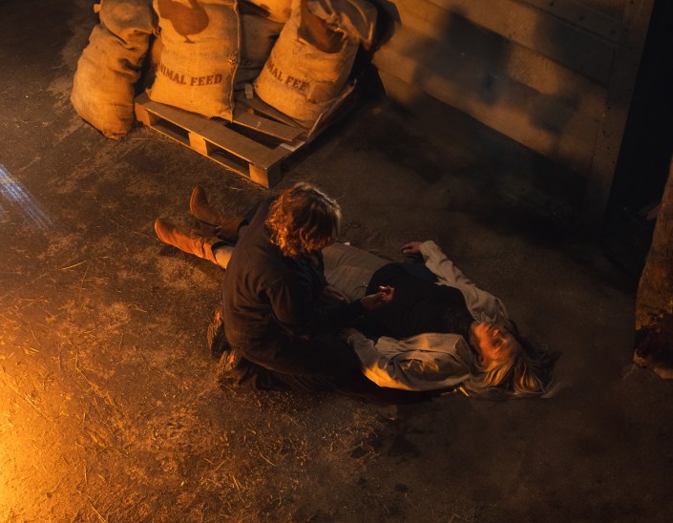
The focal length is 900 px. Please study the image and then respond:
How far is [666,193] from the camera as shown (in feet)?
14.8

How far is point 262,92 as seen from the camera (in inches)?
255

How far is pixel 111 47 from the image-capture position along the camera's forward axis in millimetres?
6424

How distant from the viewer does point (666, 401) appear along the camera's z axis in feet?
15.9

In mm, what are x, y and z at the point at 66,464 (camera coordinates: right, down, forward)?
(-1444, 1084, 4704)

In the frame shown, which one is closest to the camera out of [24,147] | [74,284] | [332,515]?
[332,515]

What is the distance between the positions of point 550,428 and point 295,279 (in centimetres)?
159

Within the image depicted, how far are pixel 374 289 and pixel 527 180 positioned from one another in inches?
64.4

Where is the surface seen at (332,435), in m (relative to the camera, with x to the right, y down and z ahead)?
(-0.02, 0.93, 4.77)

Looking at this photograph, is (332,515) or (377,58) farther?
(377,58)

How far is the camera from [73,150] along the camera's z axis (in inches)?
259

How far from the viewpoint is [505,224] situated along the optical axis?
19.3ft

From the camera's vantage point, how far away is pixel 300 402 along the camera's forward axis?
4.93 meters

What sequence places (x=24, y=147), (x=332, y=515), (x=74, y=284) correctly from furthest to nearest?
(x=24, y=147) → (x=74, y=284) → (x=332, y=515)

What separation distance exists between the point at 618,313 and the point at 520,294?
22.2 inches

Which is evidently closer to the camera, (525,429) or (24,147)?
(525,429)

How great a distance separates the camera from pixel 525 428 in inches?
188

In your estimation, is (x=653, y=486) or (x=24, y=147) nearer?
(x=653, y=486)

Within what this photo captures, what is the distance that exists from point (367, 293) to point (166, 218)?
5.14 ft

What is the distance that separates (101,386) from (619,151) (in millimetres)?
3313

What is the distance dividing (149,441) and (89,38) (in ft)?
13.1

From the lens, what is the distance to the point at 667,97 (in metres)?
5.39

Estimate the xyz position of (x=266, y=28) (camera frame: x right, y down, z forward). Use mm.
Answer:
(-500, -1667, 6436)
